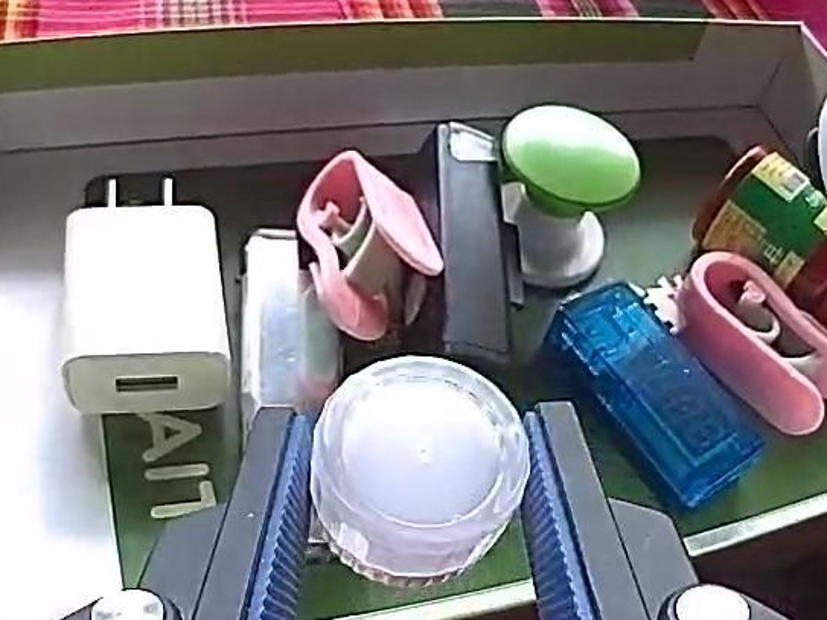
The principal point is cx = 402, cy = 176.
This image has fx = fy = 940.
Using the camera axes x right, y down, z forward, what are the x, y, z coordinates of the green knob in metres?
(0.039, -0.006, 0.215)
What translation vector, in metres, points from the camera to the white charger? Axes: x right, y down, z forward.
(-0.053, 0.016, 0.183)
